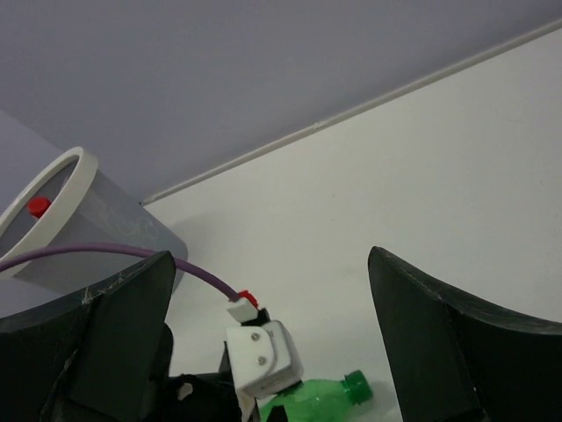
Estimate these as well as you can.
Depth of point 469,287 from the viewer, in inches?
Around 15.2 in.
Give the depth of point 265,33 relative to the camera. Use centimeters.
Around 61.5 cm.
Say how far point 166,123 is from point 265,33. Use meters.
Around 0.318 m.
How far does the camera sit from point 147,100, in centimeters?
Around 74.8 cm.
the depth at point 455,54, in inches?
Around 24.2 in.
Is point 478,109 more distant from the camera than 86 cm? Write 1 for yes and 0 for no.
0
